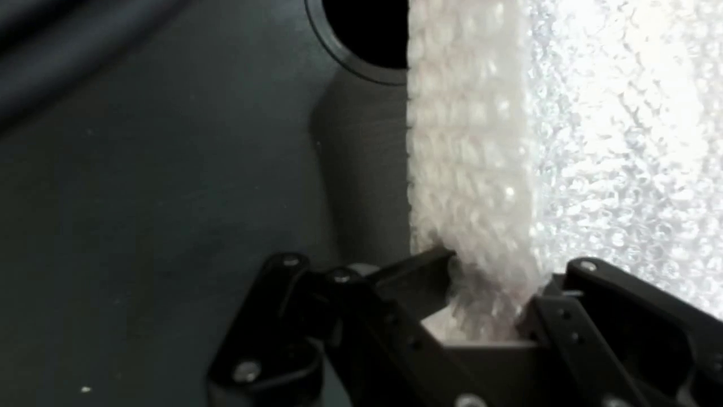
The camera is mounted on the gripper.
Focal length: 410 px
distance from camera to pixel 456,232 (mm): 139
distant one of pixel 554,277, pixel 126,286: pixel 126,286
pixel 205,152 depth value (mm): 198
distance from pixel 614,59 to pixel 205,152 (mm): 185
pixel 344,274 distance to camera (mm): 123
